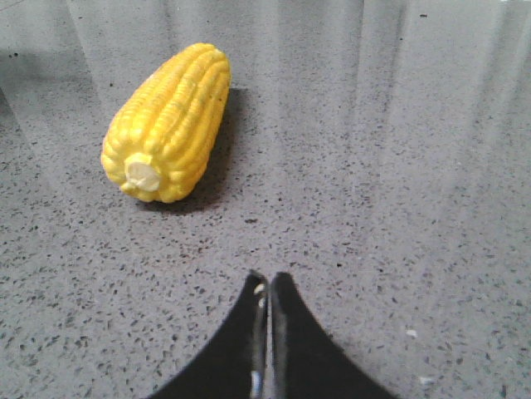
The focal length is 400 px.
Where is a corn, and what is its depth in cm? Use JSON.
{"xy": [159, 140], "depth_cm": 18.7}
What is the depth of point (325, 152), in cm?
25.7
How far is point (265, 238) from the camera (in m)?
0.196
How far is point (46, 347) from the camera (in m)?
0.153
